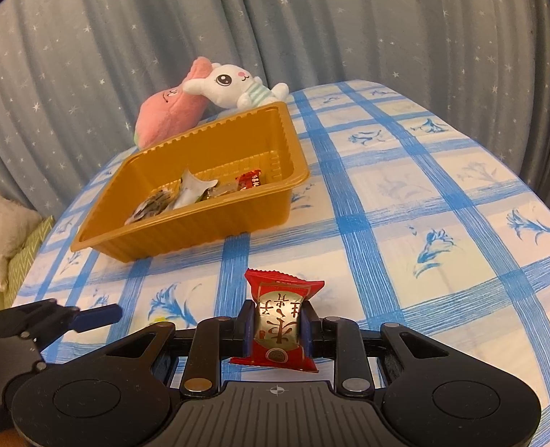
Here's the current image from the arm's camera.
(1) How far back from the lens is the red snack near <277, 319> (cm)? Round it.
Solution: 12 centimeters.
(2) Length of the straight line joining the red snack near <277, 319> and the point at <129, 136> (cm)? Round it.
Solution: 84 centimeters.
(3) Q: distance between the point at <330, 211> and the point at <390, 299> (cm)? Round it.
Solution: 11 centimeters.
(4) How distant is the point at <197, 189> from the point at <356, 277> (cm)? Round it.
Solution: 22 centimeters.
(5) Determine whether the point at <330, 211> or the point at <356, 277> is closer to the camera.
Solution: The point at <356, 277>.
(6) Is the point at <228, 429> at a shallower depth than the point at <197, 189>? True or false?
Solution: True.
